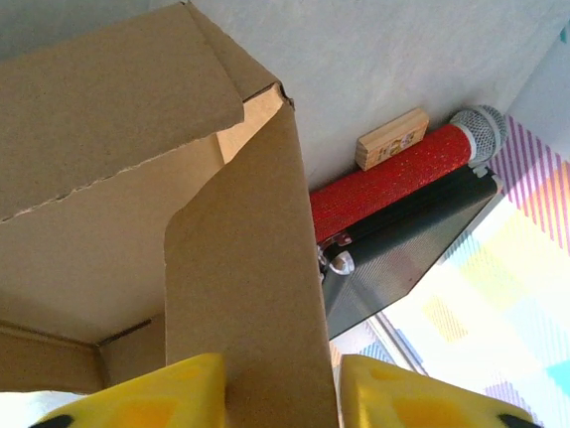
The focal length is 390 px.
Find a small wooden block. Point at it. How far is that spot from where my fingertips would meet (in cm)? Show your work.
Where the fingertips would meet: at (283, 374), depth ≈ 9.3 cm
Small wooden block: at (403, 131), depth ≈ 30.6 cm
Ahead = object depth - fingertip depth = 30.6 - 9.3 = 21.3 cm
Right of the fingertips ≈ 9.6 cm
Down from the fingertips ≈ -11.0 cm
Total distance = √(ahead² + right² + down²) = √(21.3² + 9.6² + (-11.0)²) = 25.8 cm
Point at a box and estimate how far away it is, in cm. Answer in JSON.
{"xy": [139, 191], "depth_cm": 20.4}
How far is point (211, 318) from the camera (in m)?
0.11
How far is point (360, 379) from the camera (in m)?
0.07
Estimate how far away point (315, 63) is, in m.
0.22
